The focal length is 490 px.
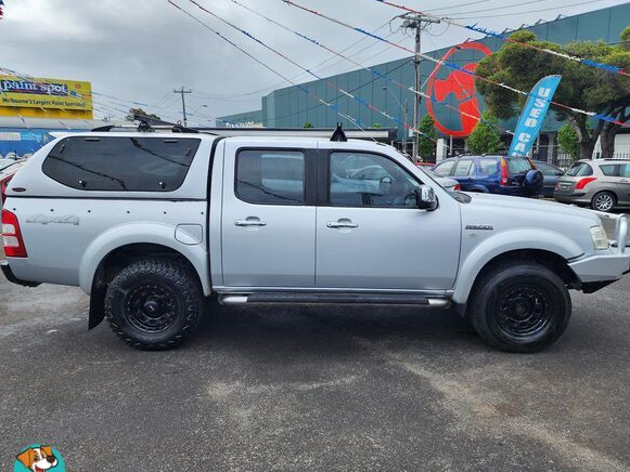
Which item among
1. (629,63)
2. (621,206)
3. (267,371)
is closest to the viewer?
(267,371)

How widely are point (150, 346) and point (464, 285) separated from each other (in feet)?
9.06

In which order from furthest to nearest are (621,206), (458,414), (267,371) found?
(621,206)
(267,371)
(458,414)

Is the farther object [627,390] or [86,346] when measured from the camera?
[86,346]

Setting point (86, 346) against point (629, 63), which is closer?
point (86, 346)

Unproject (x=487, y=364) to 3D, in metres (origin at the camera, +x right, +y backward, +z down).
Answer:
(1.43, -4.00, 1.07)

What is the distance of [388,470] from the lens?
104 inches

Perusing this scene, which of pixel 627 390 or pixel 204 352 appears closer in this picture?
pixel 627 390

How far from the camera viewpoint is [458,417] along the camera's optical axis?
3.18 m

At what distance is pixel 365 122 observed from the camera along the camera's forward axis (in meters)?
48.6

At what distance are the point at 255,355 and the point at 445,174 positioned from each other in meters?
11.9

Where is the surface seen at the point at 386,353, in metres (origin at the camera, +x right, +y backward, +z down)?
(0.63, -4.24, 1.03)

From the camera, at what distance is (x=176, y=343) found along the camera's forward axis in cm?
424

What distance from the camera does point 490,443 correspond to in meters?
2.89

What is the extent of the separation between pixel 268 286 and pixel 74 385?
166cm

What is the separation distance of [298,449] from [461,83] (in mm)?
38994

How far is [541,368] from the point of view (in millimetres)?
3906

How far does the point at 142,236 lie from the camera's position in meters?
4.05

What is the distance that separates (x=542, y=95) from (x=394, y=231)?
1682 cm

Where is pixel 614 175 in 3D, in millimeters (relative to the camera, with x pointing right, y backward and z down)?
(8174, -13202, -1642)

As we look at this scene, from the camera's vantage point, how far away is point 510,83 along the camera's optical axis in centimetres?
2158

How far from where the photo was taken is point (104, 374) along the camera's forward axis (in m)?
3.84

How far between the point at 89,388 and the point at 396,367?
236cm
